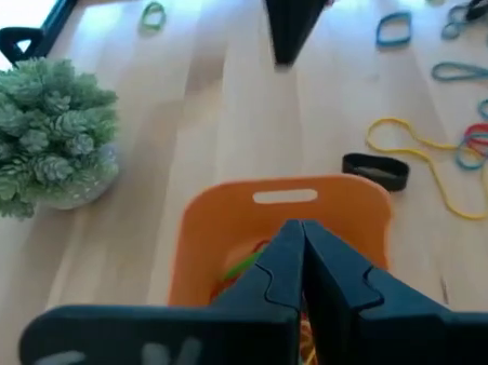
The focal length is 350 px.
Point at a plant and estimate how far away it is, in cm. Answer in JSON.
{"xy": [20, 136], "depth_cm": 26.6}
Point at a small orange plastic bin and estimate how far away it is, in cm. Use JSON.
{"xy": [228, 222], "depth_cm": 28.1}
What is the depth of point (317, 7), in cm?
21.5
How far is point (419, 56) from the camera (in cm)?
41.3
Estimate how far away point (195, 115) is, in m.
0.415
